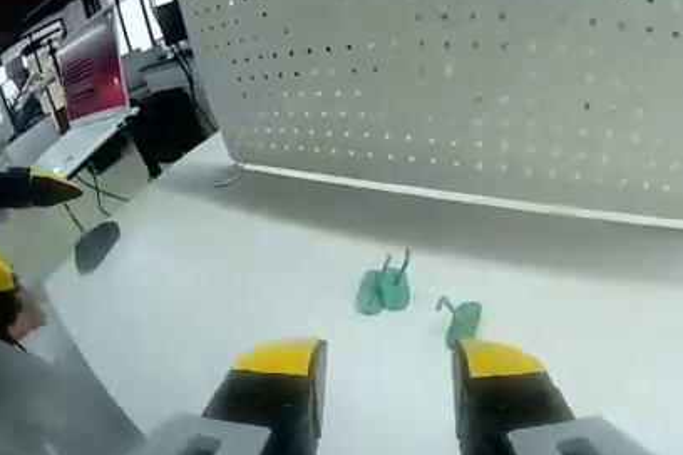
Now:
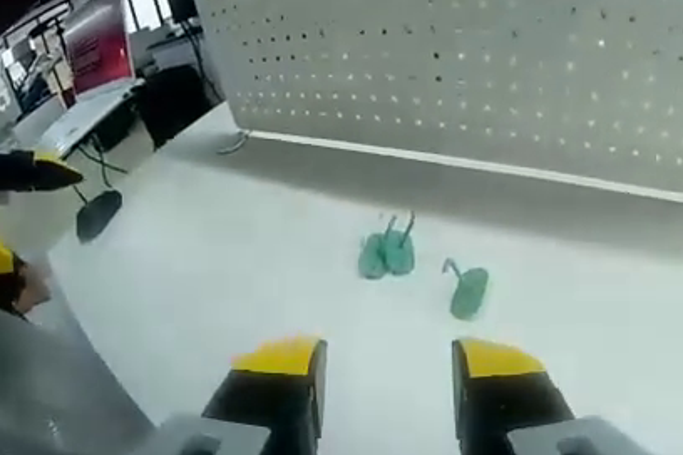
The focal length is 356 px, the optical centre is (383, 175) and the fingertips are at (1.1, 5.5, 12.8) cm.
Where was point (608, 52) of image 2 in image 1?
[596, 86]
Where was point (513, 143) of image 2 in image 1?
[504, 176]
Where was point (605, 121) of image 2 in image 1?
[594, 152]
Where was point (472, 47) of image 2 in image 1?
[463, 83]
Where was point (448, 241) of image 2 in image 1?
[442, 277]
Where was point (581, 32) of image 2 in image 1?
[569, 68]
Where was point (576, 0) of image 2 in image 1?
[564, 37]
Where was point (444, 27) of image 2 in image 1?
[434, 64]
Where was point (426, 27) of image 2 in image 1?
[415, 64]
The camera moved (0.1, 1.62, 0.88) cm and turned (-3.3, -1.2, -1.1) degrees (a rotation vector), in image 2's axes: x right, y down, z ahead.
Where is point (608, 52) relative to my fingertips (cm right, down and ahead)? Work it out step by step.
In image 1: (596, 86)
Lens distortion: too large to triangulate
Depth ≈ 24.4 cm
Right of the camera ≈ 19.1 cm
Down from the camera ≈ -10.4 cm
From the fingertips = (right, down, depth) - fingertips = (19.1, -10.4, 24.4) - (1.1, 5.5, 12.8) = (18.0, -15.9, 11.6) cm
If I closed now, would that point be between the fingertips? no
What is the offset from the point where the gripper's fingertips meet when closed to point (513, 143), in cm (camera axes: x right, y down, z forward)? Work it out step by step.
In image 1: (504, 176)
Lens distortion: too large to triangulate
Depth ≈ 34.4 cm
Right of the camera ≈ 13.2 cm
Down from the camera ≈ -3.3 cm
From the fingertips = (right, down, depth) - fingertips = (13.2, -3.3, 34.4) - (1.1, 5.5, 12.8) = (12.1, -8.8, 21.6) cm
If I closed now, would that point be between the fingertips? no
